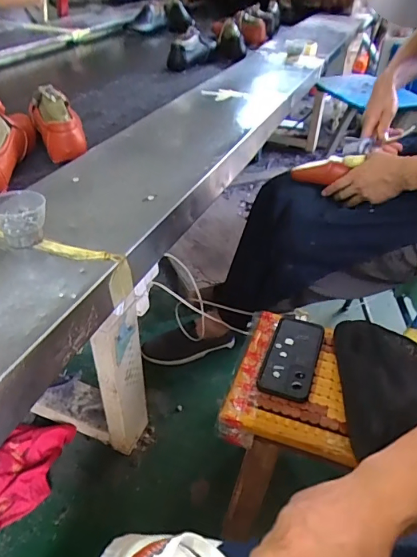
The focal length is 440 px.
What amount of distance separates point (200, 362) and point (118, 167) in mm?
740

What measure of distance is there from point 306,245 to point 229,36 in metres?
1.006

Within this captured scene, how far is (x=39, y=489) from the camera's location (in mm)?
976

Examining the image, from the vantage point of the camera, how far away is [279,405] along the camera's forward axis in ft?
2.126

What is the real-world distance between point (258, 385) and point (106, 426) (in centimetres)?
50.2

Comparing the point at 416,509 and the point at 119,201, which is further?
the point at 119,201

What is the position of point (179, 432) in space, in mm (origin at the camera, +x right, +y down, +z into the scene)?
(-77, 401, 1152)

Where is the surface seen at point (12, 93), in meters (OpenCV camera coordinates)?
(-0.585, -0.552, 1.315)

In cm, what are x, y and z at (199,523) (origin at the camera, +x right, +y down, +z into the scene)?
(-2.0, 55.4, 99.5)

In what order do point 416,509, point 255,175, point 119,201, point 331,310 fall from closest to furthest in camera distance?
point 416,509 → point 119,201 → point 331,310 → point 255,175

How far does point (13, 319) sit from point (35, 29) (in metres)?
1.772

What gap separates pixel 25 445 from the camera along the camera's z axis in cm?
104.0

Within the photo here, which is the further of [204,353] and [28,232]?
[204,353]

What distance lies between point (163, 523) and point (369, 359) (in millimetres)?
635

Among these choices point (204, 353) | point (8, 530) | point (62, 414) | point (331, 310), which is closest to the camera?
point (8, 530)

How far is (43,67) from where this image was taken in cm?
146.2

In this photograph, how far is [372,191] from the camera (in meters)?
0.936

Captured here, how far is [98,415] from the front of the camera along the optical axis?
3.432 feet

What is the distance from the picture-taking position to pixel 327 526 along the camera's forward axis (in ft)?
1.121

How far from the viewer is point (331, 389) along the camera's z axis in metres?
0.672

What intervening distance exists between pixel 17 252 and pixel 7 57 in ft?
3.715

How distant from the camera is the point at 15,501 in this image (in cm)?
96.2

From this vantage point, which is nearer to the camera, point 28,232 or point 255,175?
point 28,232
